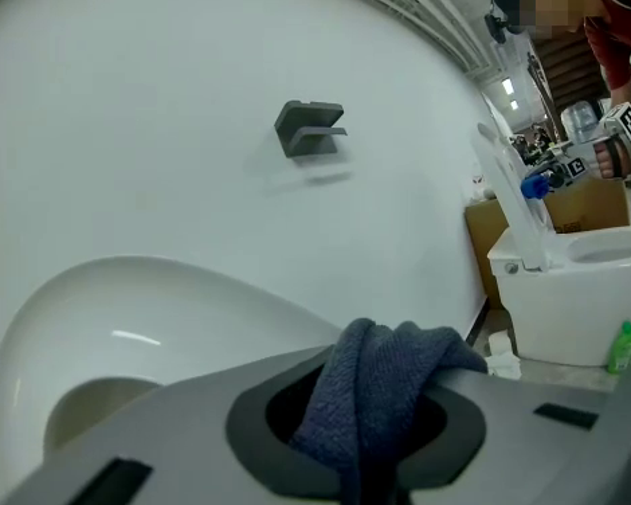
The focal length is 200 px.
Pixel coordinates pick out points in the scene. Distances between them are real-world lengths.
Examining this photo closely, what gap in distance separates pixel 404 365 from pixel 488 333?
3.769 feet

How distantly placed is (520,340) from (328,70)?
129.3 cm

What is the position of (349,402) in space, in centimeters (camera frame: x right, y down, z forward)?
(1.1, 5.4, 6.2)

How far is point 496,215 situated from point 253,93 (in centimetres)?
113.4

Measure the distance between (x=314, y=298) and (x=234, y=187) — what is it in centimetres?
29.8

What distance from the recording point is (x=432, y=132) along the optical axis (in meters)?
0.90

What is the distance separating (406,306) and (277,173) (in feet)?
1.76

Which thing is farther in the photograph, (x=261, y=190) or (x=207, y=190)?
(x=261, y=190)

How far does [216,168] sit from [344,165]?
342mm

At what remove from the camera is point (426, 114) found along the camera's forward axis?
0.91 metres

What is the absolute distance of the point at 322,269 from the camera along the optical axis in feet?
1.57

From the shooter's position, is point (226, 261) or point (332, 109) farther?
point (332, 109)

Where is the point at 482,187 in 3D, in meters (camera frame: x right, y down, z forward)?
(0.932, -0.376, 0.879)

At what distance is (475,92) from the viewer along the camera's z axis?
6.860ft

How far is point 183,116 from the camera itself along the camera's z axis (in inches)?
14.59

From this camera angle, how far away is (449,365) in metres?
0.07

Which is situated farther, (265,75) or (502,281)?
(502,281)

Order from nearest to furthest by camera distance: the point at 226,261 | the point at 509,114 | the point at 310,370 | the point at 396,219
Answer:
1. the point at 310,370
2. the point at 226,261
3. the point at 396,219
4. the point at 509,114

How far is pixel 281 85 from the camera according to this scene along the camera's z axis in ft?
1.63

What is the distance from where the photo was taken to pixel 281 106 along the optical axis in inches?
19.29

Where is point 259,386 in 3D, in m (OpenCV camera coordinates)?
(-0.022, 0.050, 0.069)

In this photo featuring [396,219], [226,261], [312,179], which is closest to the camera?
[226,261]

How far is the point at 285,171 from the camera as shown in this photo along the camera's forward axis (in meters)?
0.47
